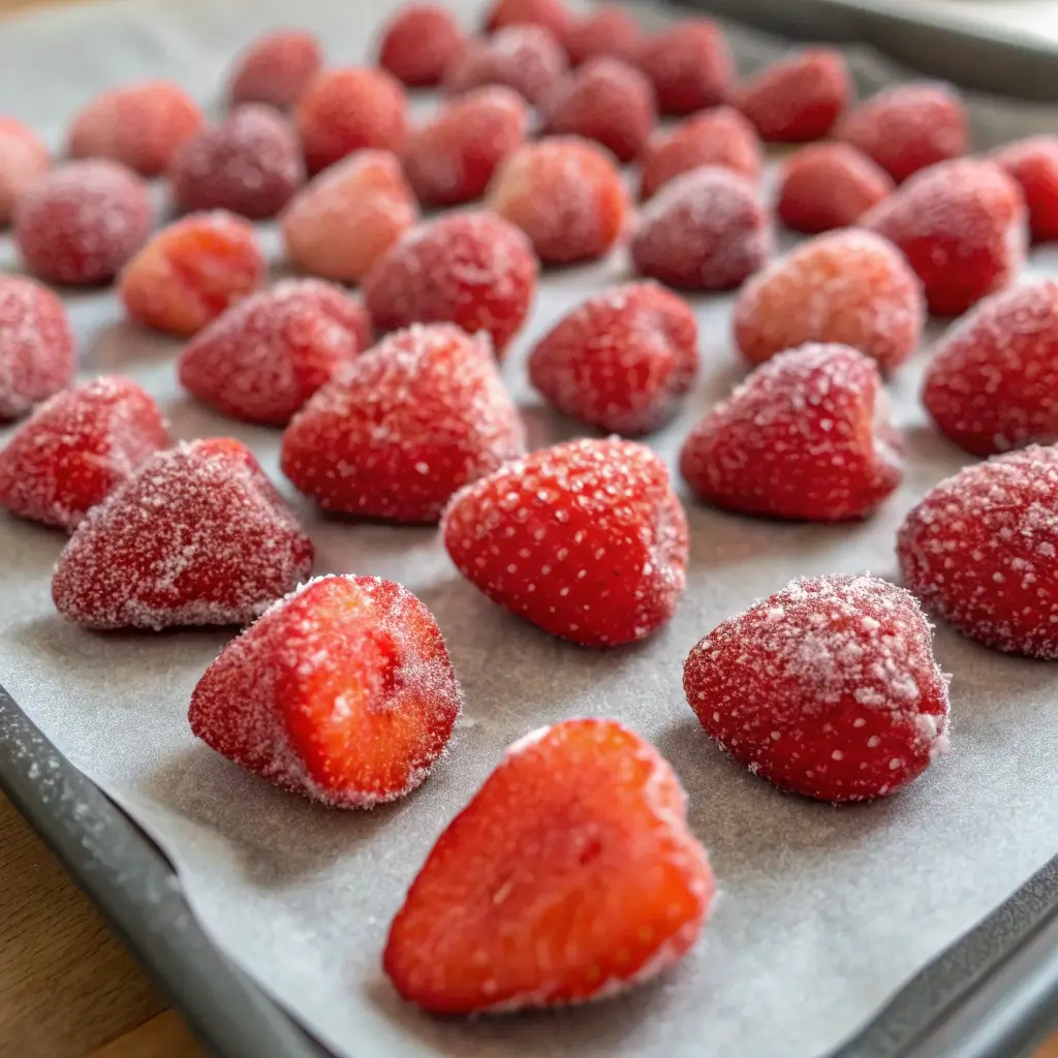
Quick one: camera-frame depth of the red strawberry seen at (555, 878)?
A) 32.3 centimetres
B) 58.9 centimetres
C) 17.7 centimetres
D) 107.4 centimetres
C
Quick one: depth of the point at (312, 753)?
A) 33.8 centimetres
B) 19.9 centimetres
B
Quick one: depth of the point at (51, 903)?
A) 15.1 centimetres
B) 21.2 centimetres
B
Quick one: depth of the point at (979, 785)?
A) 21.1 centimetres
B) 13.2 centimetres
A
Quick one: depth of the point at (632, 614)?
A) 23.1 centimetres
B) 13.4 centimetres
A
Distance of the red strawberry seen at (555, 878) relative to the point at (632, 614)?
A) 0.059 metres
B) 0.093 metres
A
